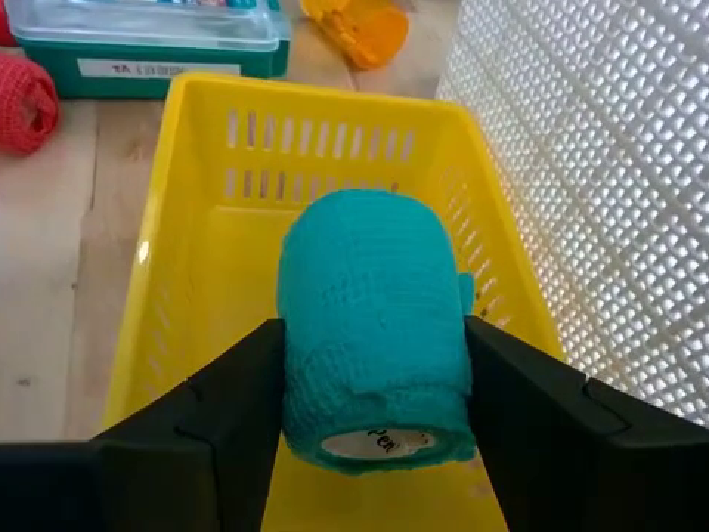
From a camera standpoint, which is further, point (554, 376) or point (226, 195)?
point (226, 195)

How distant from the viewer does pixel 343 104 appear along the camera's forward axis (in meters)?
0.180

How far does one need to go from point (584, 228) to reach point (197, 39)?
0.603 ft

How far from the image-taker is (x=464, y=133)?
181mm

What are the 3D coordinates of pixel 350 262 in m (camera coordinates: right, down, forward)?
(-0.001, -0.001, 0.100)

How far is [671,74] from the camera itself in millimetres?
111

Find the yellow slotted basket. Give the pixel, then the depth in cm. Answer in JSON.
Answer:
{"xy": [309, 148], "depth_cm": 19.2}

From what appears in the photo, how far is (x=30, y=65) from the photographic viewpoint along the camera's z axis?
0.629 ft

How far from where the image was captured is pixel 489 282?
16.7 cm

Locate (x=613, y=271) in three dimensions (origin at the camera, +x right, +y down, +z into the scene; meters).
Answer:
(0.071, 0.001, 0.134)

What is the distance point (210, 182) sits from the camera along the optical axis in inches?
7.62

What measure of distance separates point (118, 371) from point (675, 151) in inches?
5.37

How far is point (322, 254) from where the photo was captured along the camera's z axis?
10.3 centimetres

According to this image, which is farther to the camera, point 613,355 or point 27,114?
point 27,114

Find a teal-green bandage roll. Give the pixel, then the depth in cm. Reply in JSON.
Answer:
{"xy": [375, 319], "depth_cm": 9.2}

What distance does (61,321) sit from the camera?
0.165 m

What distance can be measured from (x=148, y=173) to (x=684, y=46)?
0.197m

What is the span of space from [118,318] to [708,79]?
183 mm

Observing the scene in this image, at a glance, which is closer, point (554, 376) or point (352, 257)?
point (554, 376)
